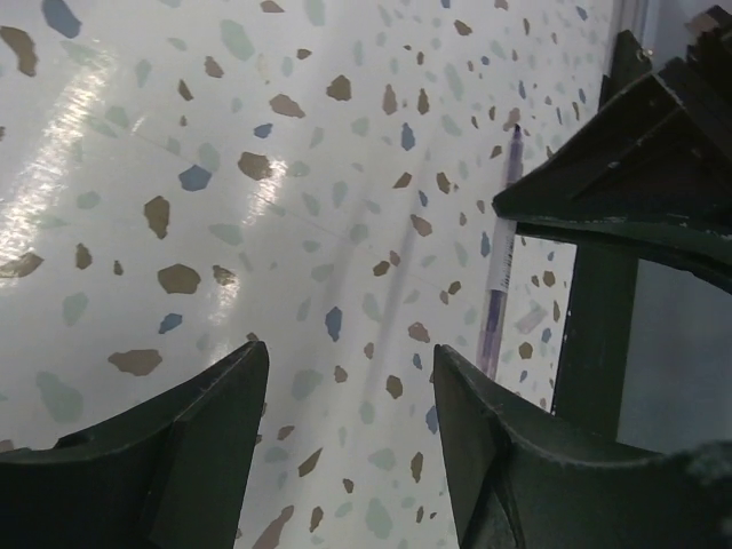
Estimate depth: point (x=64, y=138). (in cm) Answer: 18.5 cm
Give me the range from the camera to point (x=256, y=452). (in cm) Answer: 22.8 cm
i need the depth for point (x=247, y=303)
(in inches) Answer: 9.0 in
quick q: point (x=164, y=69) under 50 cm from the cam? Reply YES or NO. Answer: YES
